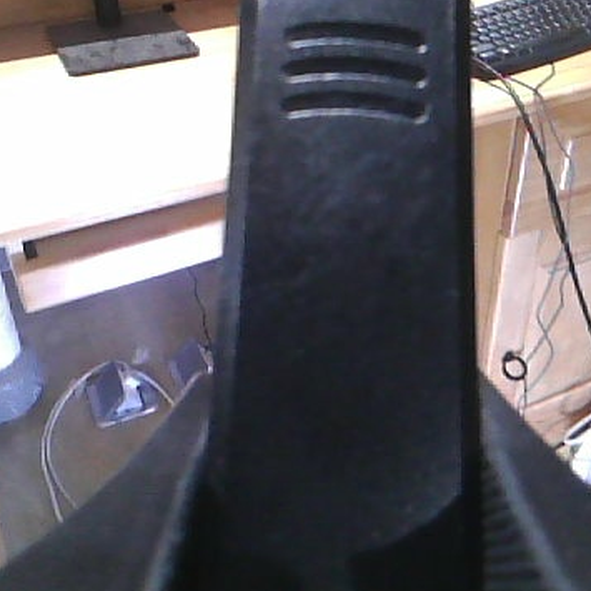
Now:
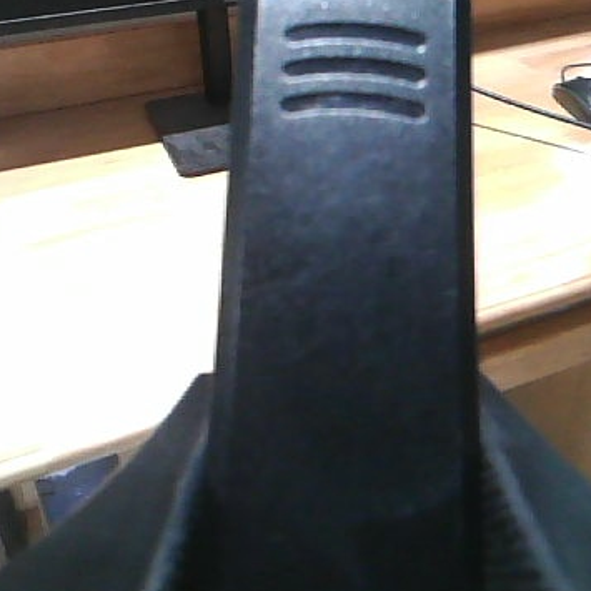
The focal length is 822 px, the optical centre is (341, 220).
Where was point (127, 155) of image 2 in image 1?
[28, 62]
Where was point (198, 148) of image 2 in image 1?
[85, 56]
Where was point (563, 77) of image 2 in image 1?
hidden
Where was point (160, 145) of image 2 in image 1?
[55, 55]
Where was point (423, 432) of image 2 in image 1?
moved
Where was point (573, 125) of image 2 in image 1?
hidden
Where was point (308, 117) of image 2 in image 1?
moved
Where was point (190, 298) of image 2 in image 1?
[66, 151]
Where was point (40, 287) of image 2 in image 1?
out of view
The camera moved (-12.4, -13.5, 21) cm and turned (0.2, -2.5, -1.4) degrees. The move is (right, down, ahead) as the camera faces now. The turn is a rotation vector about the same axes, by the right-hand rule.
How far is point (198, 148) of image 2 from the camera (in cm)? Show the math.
Match in image 1: (85, 56)
Lens distortion: small
With the camera's turn undone = (85, 56) rotated by (-0.2, 2.5, 1.4) degrees = (128, 55)
Disparity in y = 55 − 148 = -93 px
Pixels from centre = 55 − 220 = -165 px
Depth = (focal length × move down − pixels from centre × move ahead) ÷ disparity = (822 × (-13.5) − (-165) × 21) ÷ (-93) = (-11097 − (-3465)) ÷ (-93) = -7632 ÷ (-93) = 82.1 cm
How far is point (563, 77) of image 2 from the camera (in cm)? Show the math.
Match in image 1: hidden, so can't triangulate
Depth ≈ 99.2 cm
